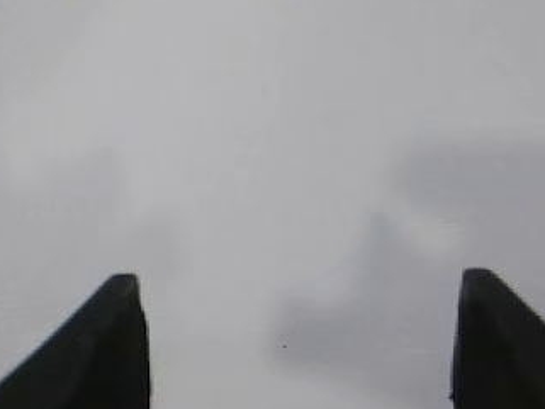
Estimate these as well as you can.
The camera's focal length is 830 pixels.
- point [486, 16] depth: 0.454 metres
- point [165, 97] depth: 0.429 metres
- point [394, 226] depth: 0.386 metres
- point [240, 9] depth: 0.460 metres
- point [231, 163] depth: 0.406 metres
- point [153, 267] depth: 0.378 metres
- point [126, 299] distance to camera: 0.108 metres
